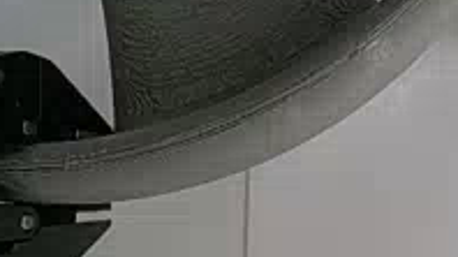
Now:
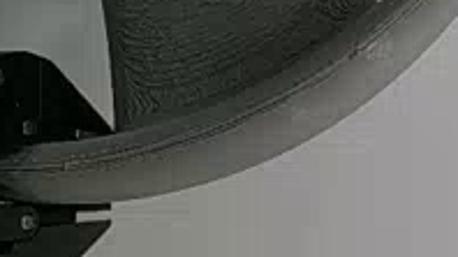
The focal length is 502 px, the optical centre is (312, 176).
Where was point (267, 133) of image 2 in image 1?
moved
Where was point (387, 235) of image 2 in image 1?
out of view
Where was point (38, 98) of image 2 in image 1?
on the gripper
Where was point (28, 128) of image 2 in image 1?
on the gripper
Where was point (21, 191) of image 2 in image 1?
on the gripper
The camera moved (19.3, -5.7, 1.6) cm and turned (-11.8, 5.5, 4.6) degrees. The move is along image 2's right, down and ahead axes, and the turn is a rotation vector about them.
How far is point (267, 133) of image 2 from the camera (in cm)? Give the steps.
Same point in image 1: it moved, so can't triangulate
Estimated depth ≈ 11.3 cm
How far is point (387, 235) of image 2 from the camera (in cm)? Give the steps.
Same point in image 1: out of view, so can't triangulate
Estimated depth ≈ 29.0 cm
